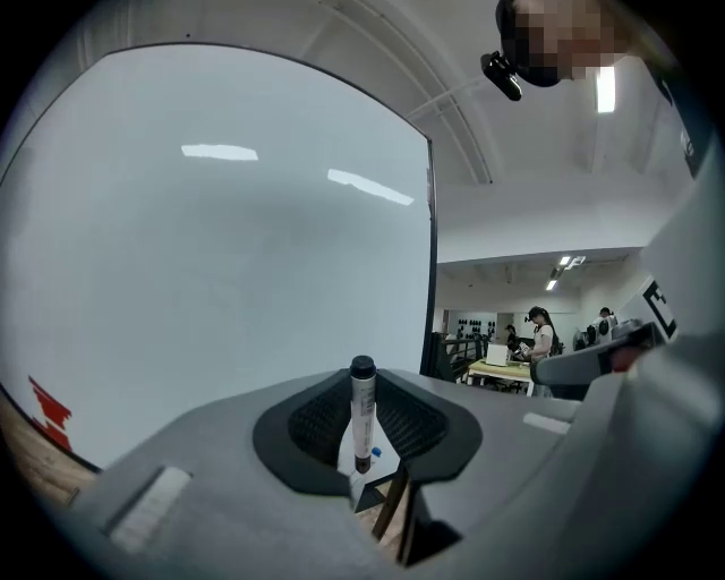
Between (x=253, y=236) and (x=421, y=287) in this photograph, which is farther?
(x=421, y=287)

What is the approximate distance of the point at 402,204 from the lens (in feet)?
1.03

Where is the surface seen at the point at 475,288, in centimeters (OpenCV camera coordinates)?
(325.3, 3.8, 429.9)

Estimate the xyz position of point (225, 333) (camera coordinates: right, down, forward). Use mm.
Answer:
(-145, 51, 154)

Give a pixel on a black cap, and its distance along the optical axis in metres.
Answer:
(363, 367), 0.102 metres

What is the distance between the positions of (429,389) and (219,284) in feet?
0.69

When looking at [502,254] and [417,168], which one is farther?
[502,254]

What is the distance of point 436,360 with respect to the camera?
308mm

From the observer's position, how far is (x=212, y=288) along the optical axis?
15.1cm

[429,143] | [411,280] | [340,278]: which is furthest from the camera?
[429,143]

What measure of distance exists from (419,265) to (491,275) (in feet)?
16.54

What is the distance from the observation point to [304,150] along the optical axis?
0.22m

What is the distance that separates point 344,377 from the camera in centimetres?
9.8

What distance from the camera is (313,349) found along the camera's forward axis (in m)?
0.20

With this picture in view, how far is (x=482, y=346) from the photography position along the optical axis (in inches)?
111.69

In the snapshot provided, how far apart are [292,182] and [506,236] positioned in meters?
2.66

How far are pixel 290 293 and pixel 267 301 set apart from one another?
0.03m

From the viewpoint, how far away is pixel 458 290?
461.2 cm
